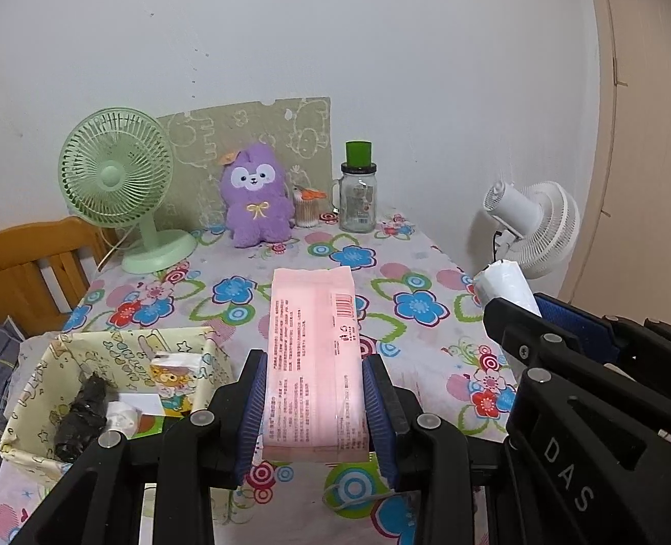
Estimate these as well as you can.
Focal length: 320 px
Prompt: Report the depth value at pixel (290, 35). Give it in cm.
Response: Approx. 53.6 centimetres.

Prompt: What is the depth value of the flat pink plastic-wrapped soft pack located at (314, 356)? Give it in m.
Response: Approx. 0.122 metres.

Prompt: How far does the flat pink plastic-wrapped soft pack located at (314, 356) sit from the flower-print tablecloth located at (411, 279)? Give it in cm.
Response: Approx. 40.5 centimetres.

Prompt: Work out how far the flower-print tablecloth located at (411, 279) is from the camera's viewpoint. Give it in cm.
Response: Approx. 50.4 centimetres.

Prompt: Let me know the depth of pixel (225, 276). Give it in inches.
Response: Approx. 20.5 inches.

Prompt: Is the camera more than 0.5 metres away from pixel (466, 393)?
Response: No.

